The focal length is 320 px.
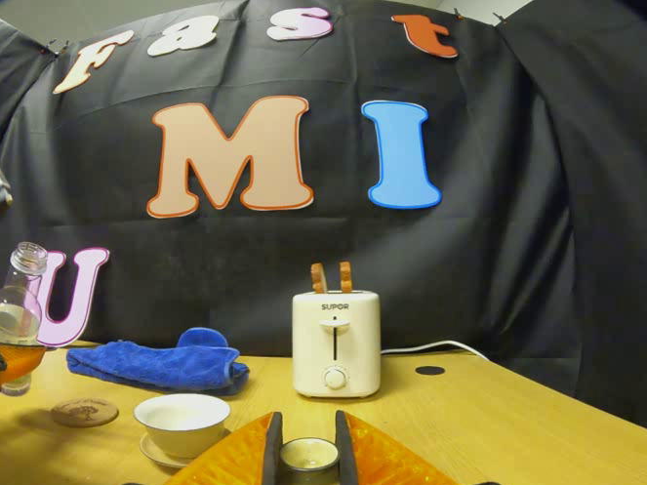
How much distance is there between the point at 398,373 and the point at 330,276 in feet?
0.883

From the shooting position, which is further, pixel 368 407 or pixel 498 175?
pixel 498 175

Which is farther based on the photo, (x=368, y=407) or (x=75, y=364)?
(x=75, y=364)

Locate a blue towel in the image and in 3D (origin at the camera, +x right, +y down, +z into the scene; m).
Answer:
[156,364], at (-0.277, 0.221, 0.427)

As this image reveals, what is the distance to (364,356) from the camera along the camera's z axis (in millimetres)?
391

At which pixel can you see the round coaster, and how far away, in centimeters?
[84,412], 25.2 centimeters

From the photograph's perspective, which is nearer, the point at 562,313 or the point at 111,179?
the point at 562,313

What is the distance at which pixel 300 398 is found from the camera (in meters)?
0.397

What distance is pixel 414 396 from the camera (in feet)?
1.251

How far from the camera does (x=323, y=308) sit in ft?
1.331

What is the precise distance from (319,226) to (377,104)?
0.382 meters

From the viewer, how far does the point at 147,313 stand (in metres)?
0.665

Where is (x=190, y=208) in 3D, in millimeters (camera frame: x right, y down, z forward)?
(-298, -94, 664)

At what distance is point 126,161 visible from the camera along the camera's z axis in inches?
26.67

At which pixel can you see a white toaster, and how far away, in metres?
[337,343], 0.395 metres

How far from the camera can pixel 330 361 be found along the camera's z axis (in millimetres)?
392

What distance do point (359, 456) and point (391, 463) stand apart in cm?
1.3

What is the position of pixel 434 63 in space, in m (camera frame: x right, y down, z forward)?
(0.326, -0.609, 0.745)

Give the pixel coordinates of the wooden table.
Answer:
(545, 458)

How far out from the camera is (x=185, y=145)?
26.54 inches

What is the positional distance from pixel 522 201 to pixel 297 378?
2.048 feet
